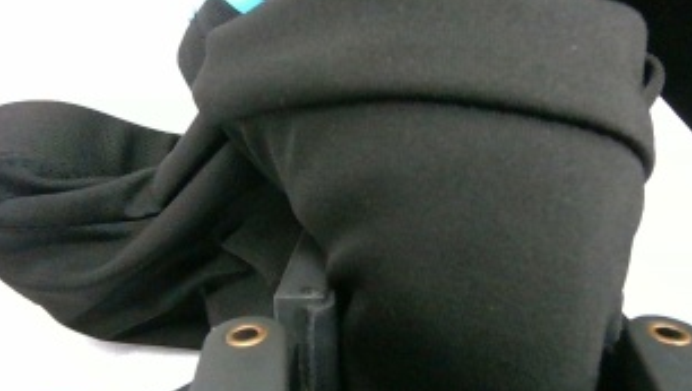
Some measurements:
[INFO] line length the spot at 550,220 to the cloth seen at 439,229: 0.015 m
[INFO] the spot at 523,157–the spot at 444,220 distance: 0.014 m
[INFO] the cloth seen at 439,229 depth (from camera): 0.067 m
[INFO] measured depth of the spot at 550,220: 0.064 m
